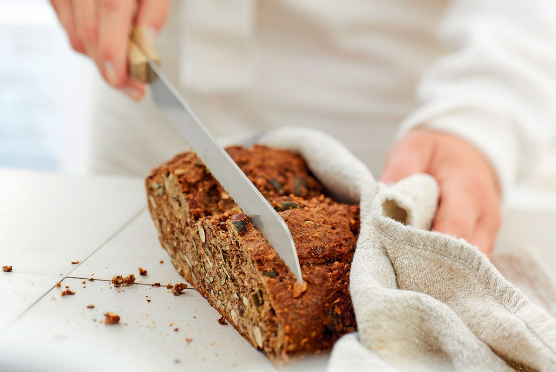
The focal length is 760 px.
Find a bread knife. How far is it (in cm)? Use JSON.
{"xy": [210, 151], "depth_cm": 57.7}
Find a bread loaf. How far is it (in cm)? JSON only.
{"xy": [251, 257], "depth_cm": 50.3}
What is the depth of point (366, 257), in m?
0.513
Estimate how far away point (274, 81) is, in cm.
85.2
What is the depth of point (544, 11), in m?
0.754
